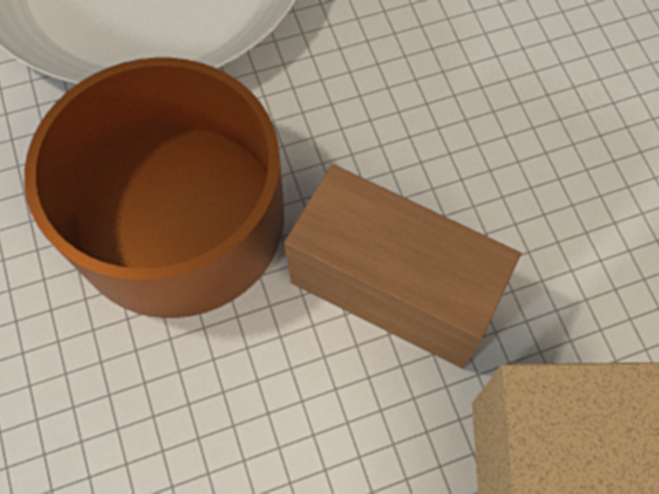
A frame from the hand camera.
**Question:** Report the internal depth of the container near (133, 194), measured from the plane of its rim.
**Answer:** 4.8 centimetres

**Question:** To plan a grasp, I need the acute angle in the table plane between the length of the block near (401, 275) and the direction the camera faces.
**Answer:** 60 deg

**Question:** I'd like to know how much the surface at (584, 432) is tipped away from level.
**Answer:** 0 deg

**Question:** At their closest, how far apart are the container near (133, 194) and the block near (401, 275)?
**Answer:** 1.1 centimetres

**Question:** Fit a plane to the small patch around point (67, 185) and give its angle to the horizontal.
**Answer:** 88 deg

